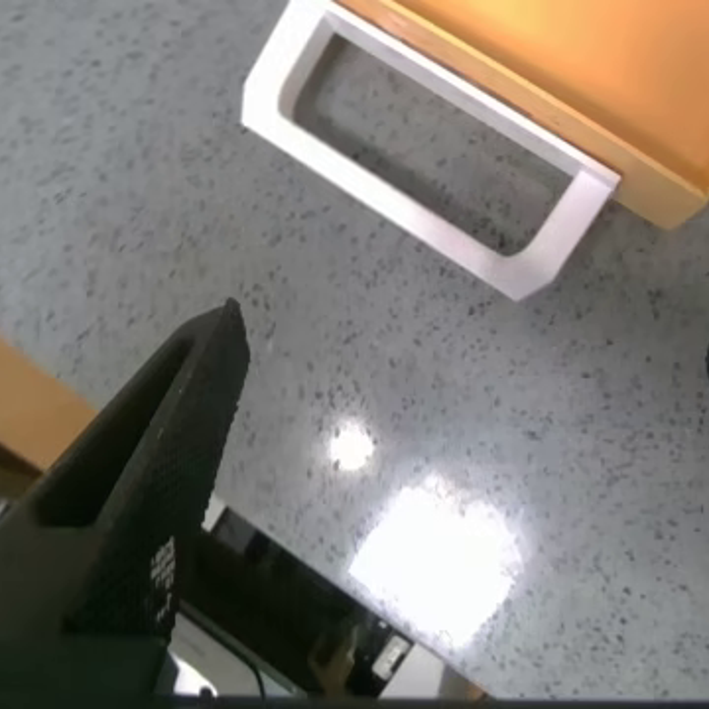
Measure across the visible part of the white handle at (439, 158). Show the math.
True span ~ 14.5 cm
Endpoints: (264, 50), (575, 243)
Apparent span = sqrt((575 - 264)**2 + (243 - 50)**2) = 366 px
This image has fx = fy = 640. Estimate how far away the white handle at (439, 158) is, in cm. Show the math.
Distance = focal length * true span / apparent span = 640 * 14.5 / 366 = 25.4 cm
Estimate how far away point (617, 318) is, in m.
0.27
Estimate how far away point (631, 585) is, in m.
0.27
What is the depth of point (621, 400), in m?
0.27
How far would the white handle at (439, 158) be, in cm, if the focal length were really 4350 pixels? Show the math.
Distance = focal length * true span / apparent span = 4350 * 14.5 / 366 = 172.3 cm
